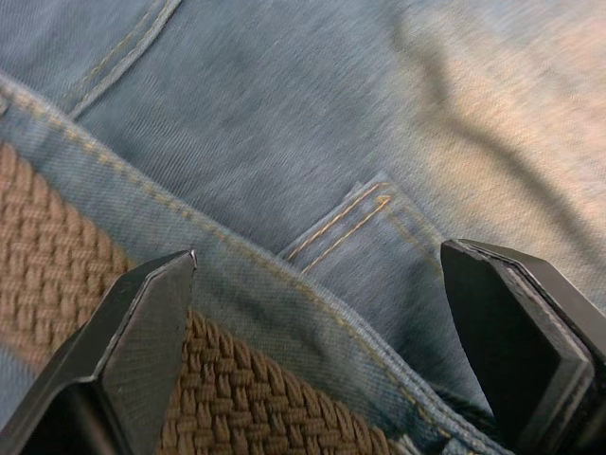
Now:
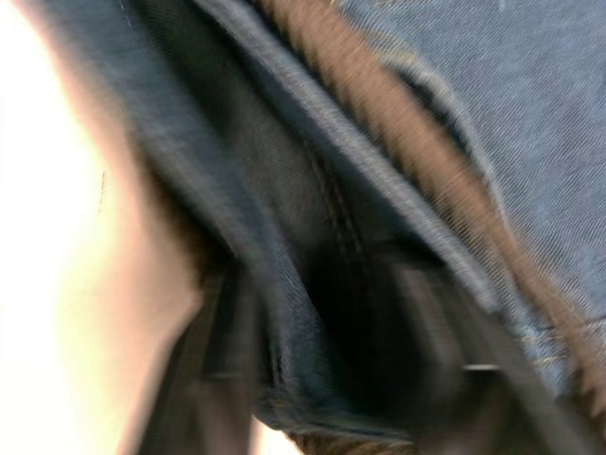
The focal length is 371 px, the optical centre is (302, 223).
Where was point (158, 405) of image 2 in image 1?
on the gripper
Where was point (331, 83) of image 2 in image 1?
moved
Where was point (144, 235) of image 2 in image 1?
out of view
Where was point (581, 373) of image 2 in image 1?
out of view
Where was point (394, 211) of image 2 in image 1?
moved
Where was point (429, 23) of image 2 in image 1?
out of view
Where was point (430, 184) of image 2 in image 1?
moved
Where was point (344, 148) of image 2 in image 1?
out of view
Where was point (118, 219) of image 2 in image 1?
out of view
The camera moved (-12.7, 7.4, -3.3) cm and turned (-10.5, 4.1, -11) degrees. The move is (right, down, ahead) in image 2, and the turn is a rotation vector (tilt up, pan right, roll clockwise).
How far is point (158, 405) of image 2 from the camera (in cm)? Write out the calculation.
Match in image 1: it moves with the camera, so can't triangulate
Depth by eye ~ 5.9 cm
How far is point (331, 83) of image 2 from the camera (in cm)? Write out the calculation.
Match in image 1: it moved, so can't triangulate
Depth by eye ~ 7.7 cm
